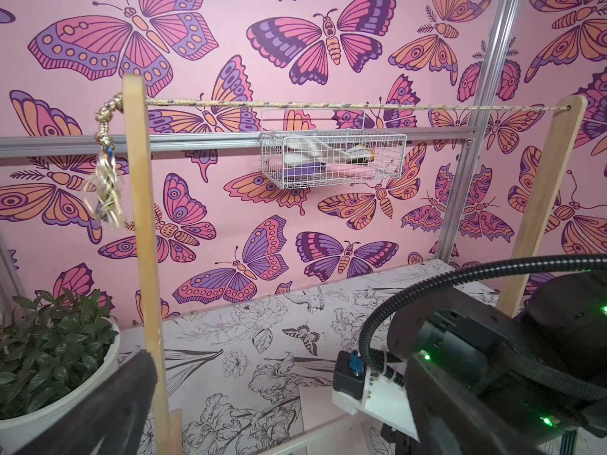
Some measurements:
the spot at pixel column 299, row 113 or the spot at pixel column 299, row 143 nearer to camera the spot at pixel column 299, row 143
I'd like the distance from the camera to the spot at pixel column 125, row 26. approximately 16.0 in
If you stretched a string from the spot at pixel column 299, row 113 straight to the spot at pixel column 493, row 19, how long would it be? approximately 22.9 in
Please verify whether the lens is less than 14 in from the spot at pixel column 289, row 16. no
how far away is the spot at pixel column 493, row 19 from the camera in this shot approximately 28.0 in
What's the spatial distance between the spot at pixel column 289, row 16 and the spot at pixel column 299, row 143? approximately 10.0 in
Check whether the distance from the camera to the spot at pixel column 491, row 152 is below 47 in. yes
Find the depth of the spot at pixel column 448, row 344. approximately 7.8 in
